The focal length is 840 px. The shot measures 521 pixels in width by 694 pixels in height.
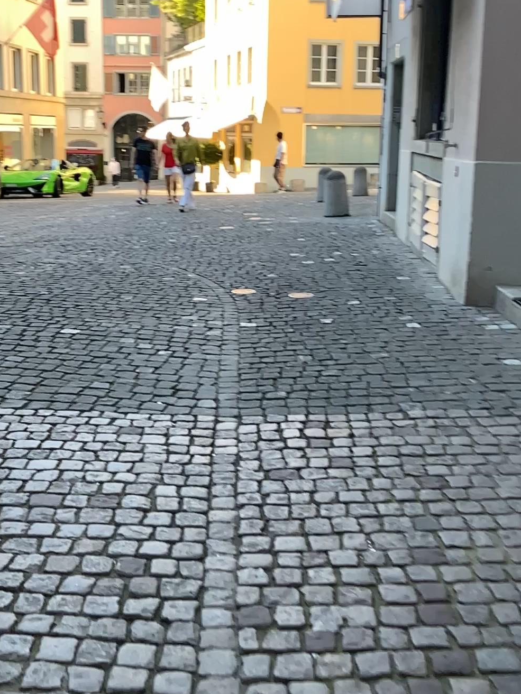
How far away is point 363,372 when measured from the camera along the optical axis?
14.4ft

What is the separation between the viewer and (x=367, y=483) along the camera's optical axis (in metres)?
3.08

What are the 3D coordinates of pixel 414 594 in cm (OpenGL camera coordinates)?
(42, -67, -235)

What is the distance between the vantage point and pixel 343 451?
3.38m

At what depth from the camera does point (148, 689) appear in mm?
1987

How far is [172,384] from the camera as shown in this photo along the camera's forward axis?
4.21 m

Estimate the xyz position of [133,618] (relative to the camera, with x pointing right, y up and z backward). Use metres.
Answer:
(-0.33, -0.70, -2.25)

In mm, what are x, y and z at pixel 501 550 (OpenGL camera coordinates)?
(716, -602, -2572)

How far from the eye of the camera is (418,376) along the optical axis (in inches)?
169

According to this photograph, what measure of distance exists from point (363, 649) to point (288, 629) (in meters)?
0.20

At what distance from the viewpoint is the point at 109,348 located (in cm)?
475

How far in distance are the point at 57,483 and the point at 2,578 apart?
66 cm

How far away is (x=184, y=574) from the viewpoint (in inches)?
97.8

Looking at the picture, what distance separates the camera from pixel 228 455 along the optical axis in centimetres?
336
